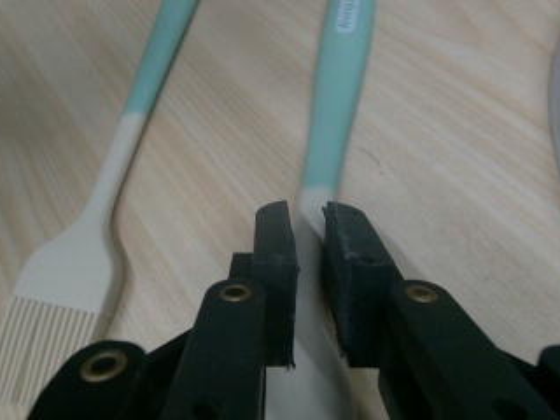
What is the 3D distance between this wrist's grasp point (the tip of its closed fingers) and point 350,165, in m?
0.026

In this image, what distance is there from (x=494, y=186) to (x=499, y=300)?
34mm

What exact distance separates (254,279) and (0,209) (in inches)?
4.49

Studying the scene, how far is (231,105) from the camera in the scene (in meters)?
0.138

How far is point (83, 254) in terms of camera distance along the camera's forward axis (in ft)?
0.385

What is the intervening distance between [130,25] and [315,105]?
3.67 inches

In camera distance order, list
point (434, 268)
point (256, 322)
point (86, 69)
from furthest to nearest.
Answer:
point (86, 69) → point (434, 268) → point (256, 322)

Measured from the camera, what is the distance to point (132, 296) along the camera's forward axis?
0.382 ft

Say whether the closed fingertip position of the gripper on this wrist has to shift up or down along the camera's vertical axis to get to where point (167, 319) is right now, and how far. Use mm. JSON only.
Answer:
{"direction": "down", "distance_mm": 26}

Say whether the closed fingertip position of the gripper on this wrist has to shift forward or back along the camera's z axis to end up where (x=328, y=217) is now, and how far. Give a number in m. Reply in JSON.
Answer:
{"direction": "back", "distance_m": 0.023}

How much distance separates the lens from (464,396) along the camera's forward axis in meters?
0.047

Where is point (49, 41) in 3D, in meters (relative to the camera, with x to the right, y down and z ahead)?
(-0.100, -0.074, 0.163)

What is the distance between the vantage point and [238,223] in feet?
0.396

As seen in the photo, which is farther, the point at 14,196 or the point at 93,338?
the point at 14,196

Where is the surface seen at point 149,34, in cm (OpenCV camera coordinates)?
(-5.3, -7.2, 15.4)

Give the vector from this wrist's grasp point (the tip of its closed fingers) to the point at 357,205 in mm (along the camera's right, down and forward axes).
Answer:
(16, -8, 2)

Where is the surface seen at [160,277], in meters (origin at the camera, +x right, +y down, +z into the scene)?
(-0.037, 0.021, 0.117)

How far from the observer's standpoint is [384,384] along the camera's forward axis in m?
0.071

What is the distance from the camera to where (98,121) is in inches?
5.63

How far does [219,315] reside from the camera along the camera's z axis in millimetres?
63

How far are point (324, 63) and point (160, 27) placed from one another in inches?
2.76

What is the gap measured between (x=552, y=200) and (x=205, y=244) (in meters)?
0.104

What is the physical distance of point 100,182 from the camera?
0.424 ft

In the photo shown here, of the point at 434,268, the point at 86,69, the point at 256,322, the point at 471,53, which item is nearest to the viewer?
the point at 256,322

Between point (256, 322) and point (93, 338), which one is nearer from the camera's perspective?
point (256, 322)

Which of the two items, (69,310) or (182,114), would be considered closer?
(69,310)

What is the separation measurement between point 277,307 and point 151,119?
97 mm
